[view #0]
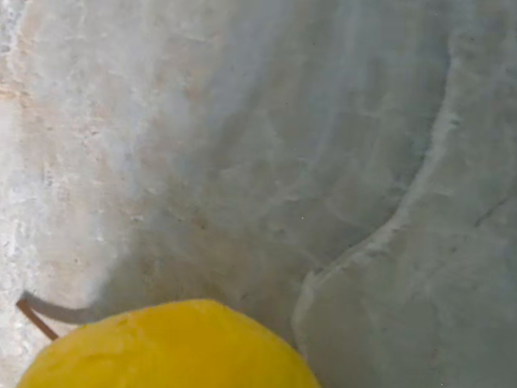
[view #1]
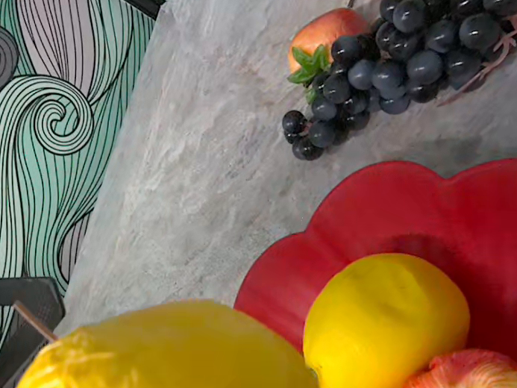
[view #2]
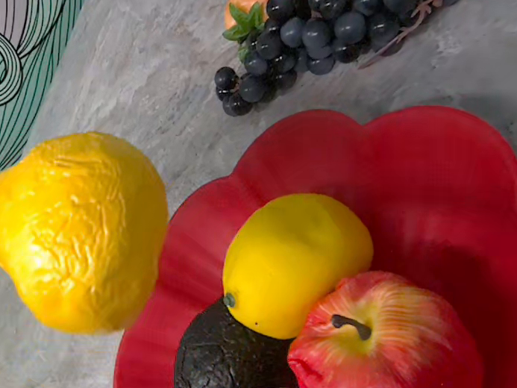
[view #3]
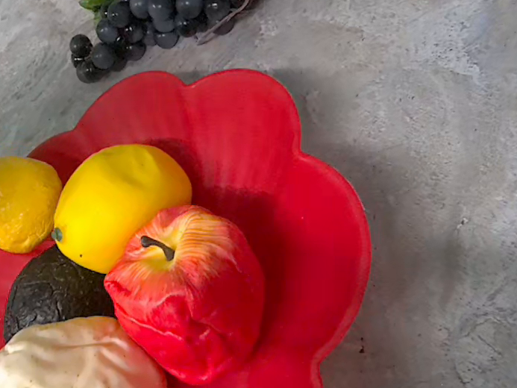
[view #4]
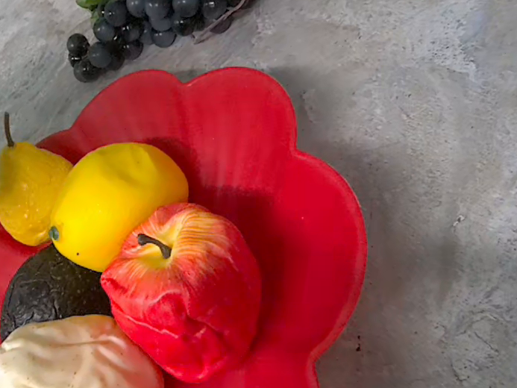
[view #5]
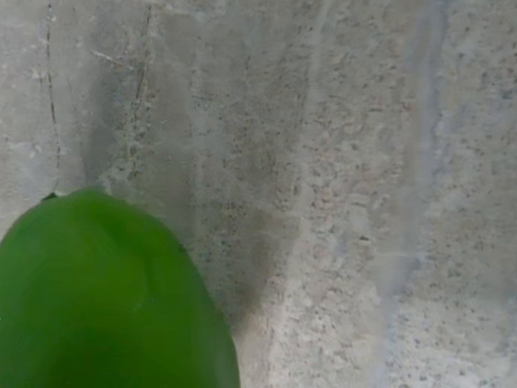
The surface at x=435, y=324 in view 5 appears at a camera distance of 131 mm.
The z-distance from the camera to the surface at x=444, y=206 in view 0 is 98 mm.
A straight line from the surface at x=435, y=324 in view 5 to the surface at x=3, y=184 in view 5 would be 117 mm long.
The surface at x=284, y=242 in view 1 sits 327 mm from the camera.
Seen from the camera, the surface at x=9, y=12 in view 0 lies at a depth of 119 mm.
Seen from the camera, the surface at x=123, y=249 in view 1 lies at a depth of 616 mm.
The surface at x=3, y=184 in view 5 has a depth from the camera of 132 mm.
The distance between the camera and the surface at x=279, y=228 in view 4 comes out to 259 mm.
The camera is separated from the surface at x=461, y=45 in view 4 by 281 mm.
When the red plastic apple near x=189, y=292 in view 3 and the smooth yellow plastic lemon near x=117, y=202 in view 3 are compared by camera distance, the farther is the smooth yellow plastic lemon.
